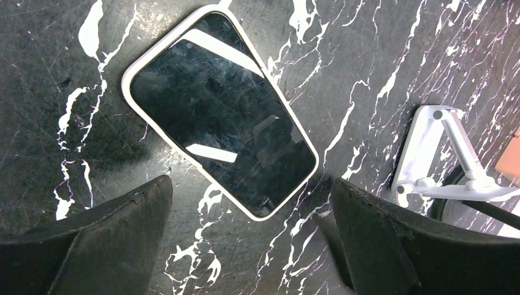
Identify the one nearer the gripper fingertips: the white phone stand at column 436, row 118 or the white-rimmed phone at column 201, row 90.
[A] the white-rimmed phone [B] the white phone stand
[A]
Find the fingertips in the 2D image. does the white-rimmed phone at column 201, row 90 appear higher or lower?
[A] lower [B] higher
[B]
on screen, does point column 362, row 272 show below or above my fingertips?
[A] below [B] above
[A]
